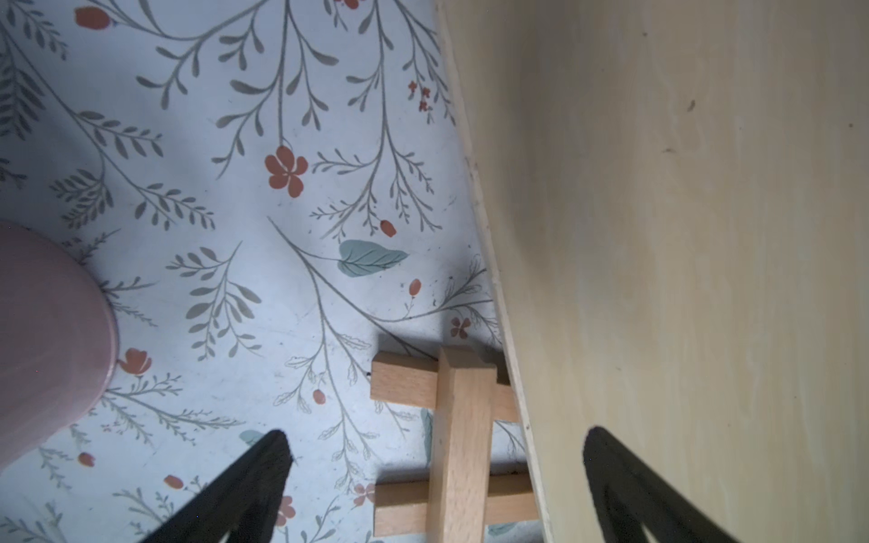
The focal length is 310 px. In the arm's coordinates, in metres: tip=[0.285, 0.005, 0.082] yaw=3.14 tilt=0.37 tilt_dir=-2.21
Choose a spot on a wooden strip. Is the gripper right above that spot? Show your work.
Wooden strip: pixel (403, 376)
Going straight down, the gripper lands at: (407, 360)
Gap right in the image ≈ -0.003 m
Gap up in the image ≈ -0.006 m
Image right, in the arm's axes = (cos(yaw), sin(yaw)) = (cos(3.14), sin(3.14)) = (-1.000, 0.002)
Image up, in the arm's axes = (-sin(yaw), cos(yaw)) = (-0.002, -1.000)
Move = gap right · image right + gap up · image up = -0.003 · (-1.000, 0.002) + (-0.006) · (-0.002, -1.000) = (0.003, 0.006) m
Goal = tip + move = (0.285, 0.005) + (0.003, 0.006) = (0.288, 0.011) m
Length of the move = √(0.003² + 0.006²) = 0.007 m
Lined up (within 0.02 m)? 0.007 < 0.02, so yes
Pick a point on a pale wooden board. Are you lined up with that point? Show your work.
Pale wooden board: pixel (674, 229)
Going straight down, the gripper lands at: (407, 360)
Gap right in the image ≈ 0.124 m
Gap up in the image ≈ 0.058 m
Image right, in the arm's axes = (cos(yaw), sin(yaw)) = (cos(3.14), sin(3.14)) = (-1.000, 0.002)
Image up, in the arm's axes = (-sin(yaw), cos(yaw)) = (-0.002, -1.000)
Move = gap right · image right + gap up · image up = 0.124 · (-1.000, 0.002) + 0.058 · (-0.002, -1.000) = (-0.124, -0.058) m
Goal = tip + move = (0.285, 0.005) + (-0.124, -0.058) = (0.161, -0.053) m
Length of the move = √((-0.124)² + (-0.058)²) = 0.137 m
Lined up (within 0.02 m)? 0.137 ≥ 0.02, so no
